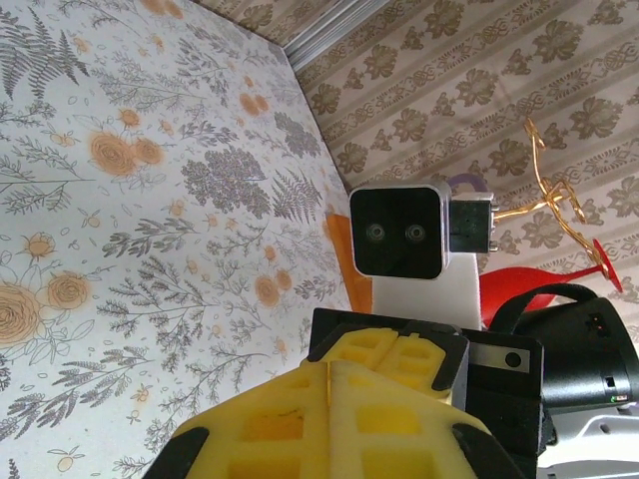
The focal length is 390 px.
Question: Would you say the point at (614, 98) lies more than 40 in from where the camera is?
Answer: no

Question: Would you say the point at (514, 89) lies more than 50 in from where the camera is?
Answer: no

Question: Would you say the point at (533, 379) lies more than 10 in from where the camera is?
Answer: no

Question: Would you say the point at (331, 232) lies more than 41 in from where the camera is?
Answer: no

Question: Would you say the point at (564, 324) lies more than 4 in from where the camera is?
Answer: yes

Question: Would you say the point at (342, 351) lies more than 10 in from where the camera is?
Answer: no

